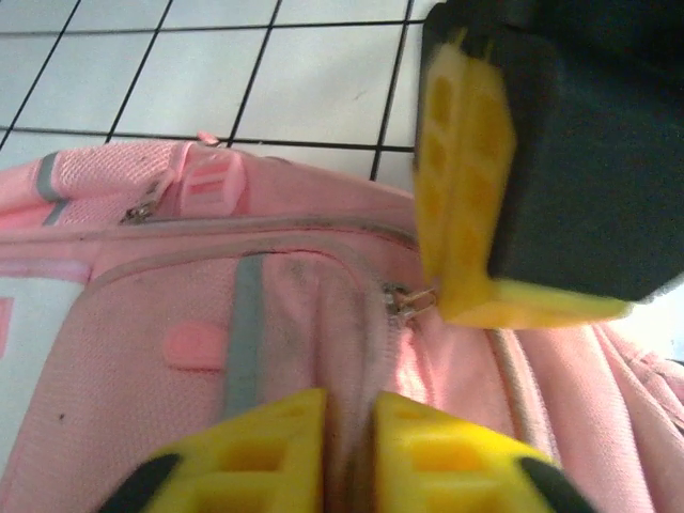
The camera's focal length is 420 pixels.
Relative to the camera, pixel (121, 401) sits at a depth of 0.134 m.
Pixel (297, 283) has a depth from the camera of 0.130 m.
Judging by eye, pixel (61, 279) is 0.185 m from the camera.
Of pixel (83, 370) and pixel (360, 386), the camera is farther from pixel (83, 370).
Behind pixel (159, 419), at a greater camera distance, sits pixel (280, 84), by 0.159 m.
